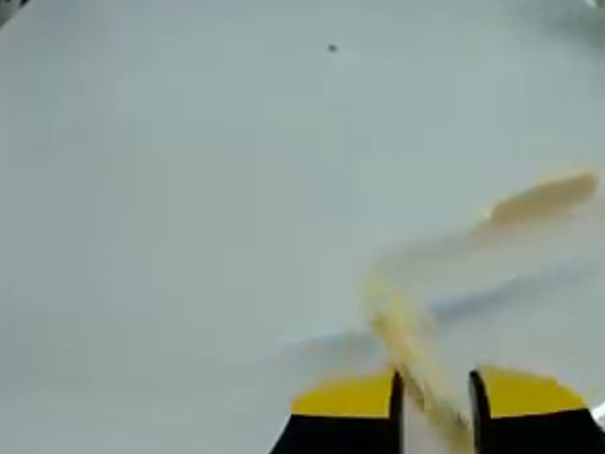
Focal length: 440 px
Along the viewing direction, how far away is the point at [568, 80] (inches)? Reply in plain English.
The depth of the point at [568, 80] is 17 inches.
Range to the point at [271, 17] (inches)? Reply in plain English.
The depth of the point at [271, 17] is 21 inches.
What's the distance to the point at [169, 113] from the camera position (inches)? Reply in plain English.
The picture puts the point at [169, 113] at a depth of 15 inches.
Please tell me the depth of the point at [119, 92] as seen from the camera. In inches, please. Reply in plain English.
Looking through the camera, the point at [119, 92] is about 16 inches away.
Determine whether the point at [233, 128] is located at a distance greater than 24 inches from the camera. Return a boolean.
False
Need depth of the point at [71, 175] from the camera. In inches, please. Reply in plain English.
The distance between the camera and the point at [71, 175] comes out to 12 inches.
